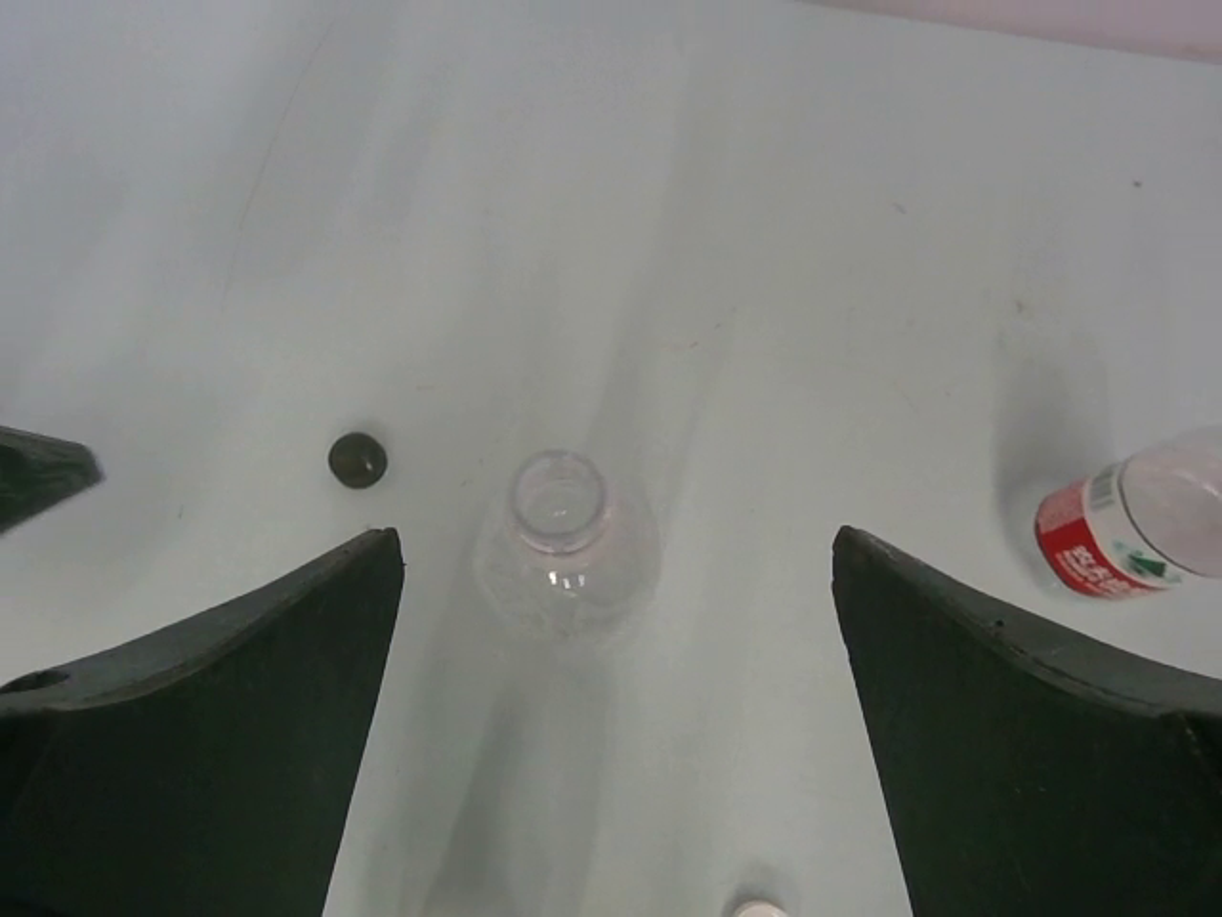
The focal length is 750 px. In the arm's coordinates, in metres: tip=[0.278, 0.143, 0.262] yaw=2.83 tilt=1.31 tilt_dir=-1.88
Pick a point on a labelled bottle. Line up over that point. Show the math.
Labelled bottle: at (1135, 530)
Spot straight below the gripper: (631, 697)
Error right in the image ≈ 0.220 m
Error up in the image ≈ 0.058 m
Image right, in the arm's axes = (cos(yaw), sin(yaw)) = (cos(2.83), sin(2.83)) = (-0.952, 0.307)
Image up, in the arm's axes = (-sin(yaw), cos(yaw)) = (-0.307, -0.952)
Move = error right · image right + error up · image up = 0.220 · (-0.952, 0.307) + 0.058 · (-0.307, -0.952) = (-0.227, 0.012) m
Target = tip + move = (0.278, 0.143) + (-0.227, 0.012) = (0.051, 0.155) m
Distance to move = √((-0.227)² + 0.012²) = 0.227 m
Lined up before moving (within 0.02 m)? 0.227 ≥ 0.02, so no
